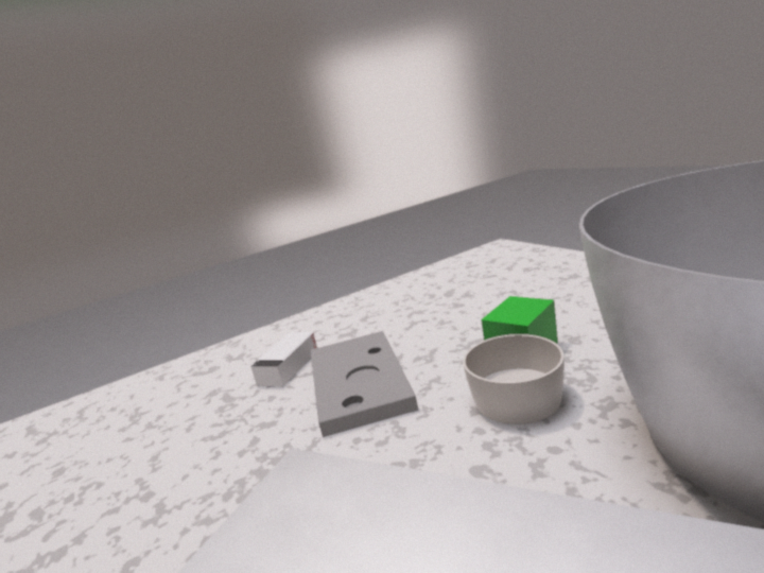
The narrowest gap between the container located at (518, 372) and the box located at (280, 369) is 147 mm.
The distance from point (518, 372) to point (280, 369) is 176 mm.
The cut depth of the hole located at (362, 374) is 3 mm.
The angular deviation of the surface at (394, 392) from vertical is 90 degrees.
